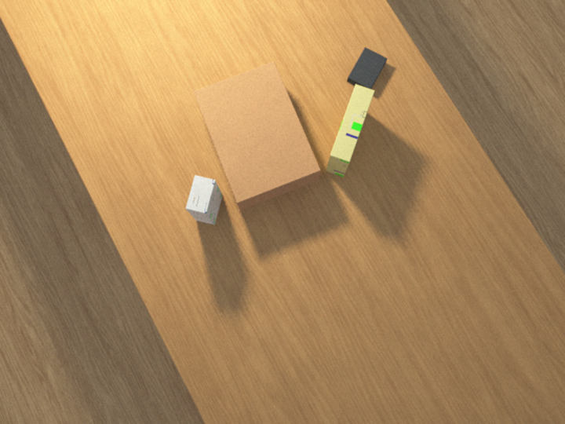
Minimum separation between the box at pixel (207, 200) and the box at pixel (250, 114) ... 2.0 cm
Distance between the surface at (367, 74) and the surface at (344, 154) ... 22.0 cm
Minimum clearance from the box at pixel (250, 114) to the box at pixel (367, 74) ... 13.3 cm
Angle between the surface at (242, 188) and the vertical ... 90 degrees
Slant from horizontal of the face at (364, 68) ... 0 degrees
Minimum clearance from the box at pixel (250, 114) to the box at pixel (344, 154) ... 2.1 cm
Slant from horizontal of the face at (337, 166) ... 90 degrees
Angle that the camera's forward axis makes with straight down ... 11 degrees
